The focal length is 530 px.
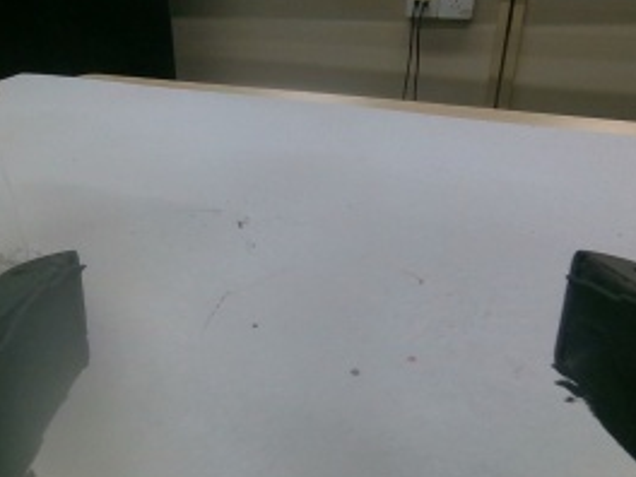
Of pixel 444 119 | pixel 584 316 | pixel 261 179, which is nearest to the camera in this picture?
pixel 584 316

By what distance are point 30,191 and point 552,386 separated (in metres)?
0.317

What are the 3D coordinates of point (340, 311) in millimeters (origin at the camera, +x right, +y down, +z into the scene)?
(9, 31, 220)

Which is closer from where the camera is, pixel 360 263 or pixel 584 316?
pixel 584 316

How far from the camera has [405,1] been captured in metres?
1.443

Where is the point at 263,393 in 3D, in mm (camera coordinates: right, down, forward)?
(-19, 54, 181)

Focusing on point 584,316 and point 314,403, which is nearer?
point 584,316

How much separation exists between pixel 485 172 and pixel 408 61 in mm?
1279

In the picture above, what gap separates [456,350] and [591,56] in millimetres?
1429

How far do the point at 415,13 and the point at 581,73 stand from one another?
1.491 ft

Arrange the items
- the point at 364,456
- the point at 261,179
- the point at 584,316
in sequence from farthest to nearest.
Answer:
1. the point at 261,179
2. the point at 364,456
3. the point at 584,316

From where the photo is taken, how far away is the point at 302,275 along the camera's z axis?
243 mm

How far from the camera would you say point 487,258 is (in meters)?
0.253

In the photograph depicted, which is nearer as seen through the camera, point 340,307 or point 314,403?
point 314,403

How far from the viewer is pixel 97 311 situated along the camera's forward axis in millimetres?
221

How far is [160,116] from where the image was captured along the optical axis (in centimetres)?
46.0

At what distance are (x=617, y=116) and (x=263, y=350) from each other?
1496 millimetres

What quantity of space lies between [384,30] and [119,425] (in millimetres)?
1501

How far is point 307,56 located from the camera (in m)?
1.607

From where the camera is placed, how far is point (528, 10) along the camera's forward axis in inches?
54.04

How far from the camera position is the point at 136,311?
0.725ft

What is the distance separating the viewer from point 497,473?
6.13 inches

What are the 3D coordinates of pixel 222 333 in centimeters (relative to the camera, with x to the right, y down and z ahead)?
(-3.9, 3.8, 20.9)
